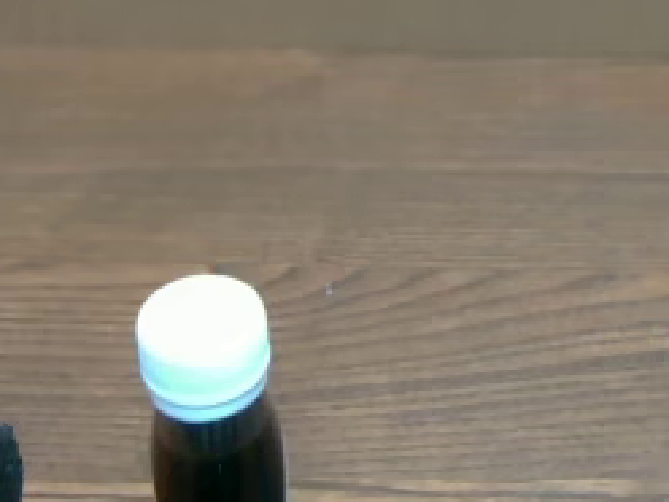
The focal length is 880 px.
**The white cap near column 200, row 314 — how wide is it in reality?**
2.8 cm

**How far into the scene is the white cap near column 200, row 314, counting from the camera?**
20.1 cm

